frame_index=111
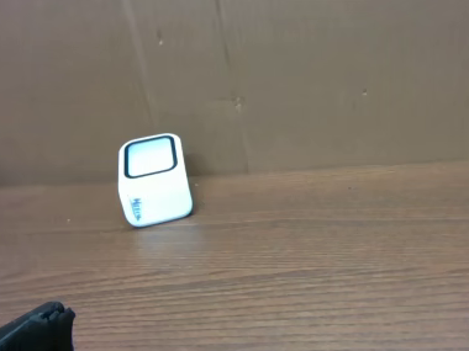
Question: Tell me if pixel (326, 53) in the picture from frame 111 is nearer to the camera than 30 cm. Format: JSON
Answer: {"answer": false}

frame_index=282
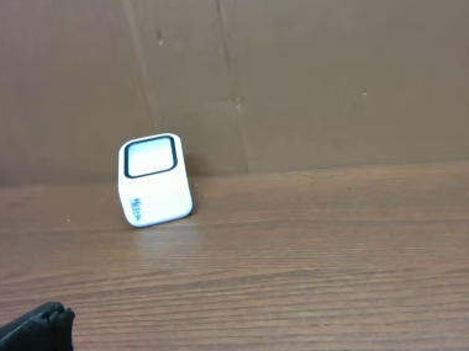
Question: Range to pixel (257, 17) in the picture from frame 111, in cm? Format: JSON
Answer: {"answer_cm": 56.1}

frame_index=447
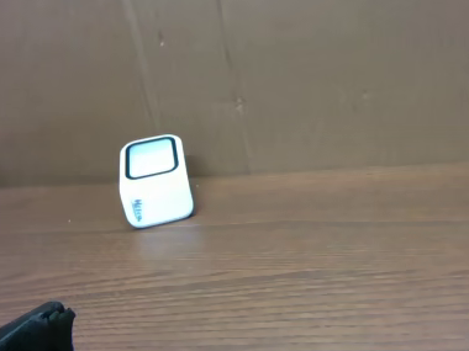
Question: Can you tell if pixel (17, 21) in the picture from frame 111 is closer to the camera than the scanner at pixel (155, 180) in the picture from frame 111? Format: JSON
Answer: {"answer": false}

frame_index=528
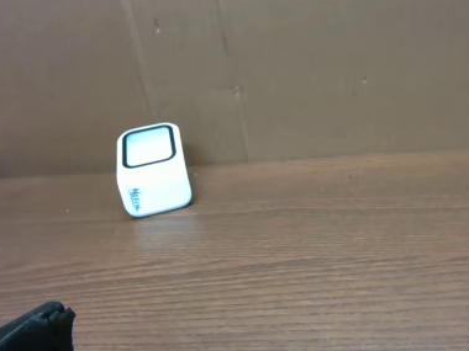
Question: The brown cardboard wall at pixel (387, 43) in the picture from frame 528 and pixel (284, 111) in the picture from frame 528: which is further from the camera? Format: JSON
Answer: {"answer": "pixel (284, 111) in the picture from frame 528"}

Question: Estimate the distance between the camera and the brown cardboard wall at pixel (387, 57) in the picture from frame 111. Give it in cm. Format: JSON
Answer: {"answer_cm": 53.2}

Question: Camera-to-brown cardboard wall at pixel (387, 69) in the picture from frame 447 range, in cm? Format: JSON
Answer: {"answer_cm": 53.8}

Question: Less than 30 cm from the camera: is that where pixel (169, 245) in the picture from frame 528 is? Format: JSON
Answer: {"answer": false}

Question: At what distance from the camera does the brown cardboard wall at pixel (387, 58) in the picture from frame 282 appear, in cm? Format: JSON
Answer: {"answer_cm": 53.2}

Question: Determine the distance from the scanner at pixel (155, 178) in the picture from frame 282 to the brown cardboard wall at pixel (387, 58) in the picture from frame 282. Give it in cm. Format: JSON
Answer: {"answer_cm": 35.6}

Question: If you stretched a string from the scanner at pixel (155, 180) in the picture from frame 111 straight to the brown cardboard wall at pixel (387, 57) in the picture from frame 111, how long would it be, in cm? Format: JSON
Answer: {"answer_cm": 35.7}

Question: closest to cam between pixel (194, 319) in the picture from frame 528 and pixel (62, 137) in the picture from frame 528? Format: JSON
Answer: {"answer": "pixel (194, 319) in the picture from frame 528"}

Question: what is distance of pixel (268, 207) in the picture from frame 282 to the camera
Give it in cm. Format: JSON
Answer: {"answer_cm": 54.0}

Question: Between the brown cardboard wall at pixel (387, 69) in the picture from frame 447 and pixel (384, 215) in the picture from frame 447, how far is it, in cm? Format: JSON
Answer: {"answer_cm": 21.3}

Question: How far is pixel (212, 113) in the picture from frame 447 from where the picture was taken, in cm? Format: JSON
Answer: {"answer_cm": 64.1}

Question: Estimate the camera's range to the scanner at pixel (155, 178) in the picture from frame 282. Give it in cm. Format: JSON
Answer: {"answer_cm": 54.4}

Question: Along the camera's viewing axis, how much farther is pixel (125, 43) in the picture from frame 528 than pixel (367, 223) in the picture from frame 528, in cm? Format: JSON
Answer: {"answer_cm": 19.8}

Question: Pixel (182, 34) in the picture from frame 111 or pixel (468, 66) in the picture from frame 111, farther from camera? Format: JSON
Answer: {"answer": "pixel (182, 34) in the picture from frame 111"}

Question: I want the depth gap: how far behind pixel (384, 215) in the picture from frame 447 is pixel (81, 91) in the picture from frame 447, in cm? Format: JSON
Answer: {"answer_cm": 22.9}

